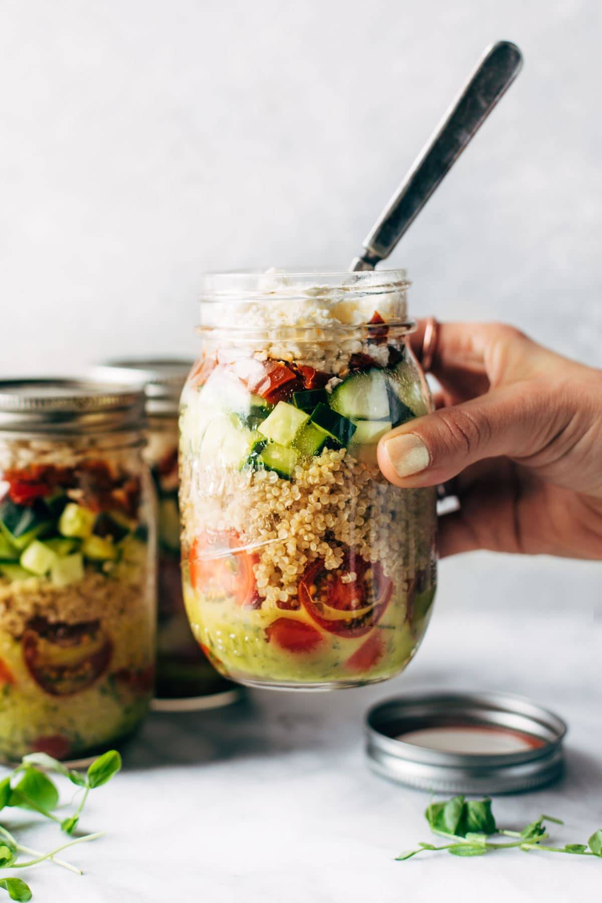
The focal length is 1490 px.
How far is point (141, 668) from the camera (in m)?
0.559
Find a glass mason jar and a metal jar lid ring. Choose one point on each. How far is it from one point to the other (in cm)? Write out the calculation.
Glass mason jar: pixel (303, 479), depth ≈ 45.1 cm
Metal jar lid ring: pixel (466, 741), depth ≈ 56.5 cm
Difference across the image ≈ 11.9 cm
Depth difference = 56.5 - 45.1 = 11.4 cm
Distance = √(difference across the image² + depth difference²) = √(11.9² + 11.4²) = 16.5 cm
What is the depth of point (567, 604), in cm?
76.7
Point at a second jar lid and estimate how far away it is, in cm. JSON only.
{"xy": [151, 379], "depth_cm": 59.2}
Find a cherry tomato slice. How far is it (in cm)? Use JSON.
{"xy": [345, 595], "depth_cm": 45.8}
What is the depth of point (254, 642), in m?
0.469
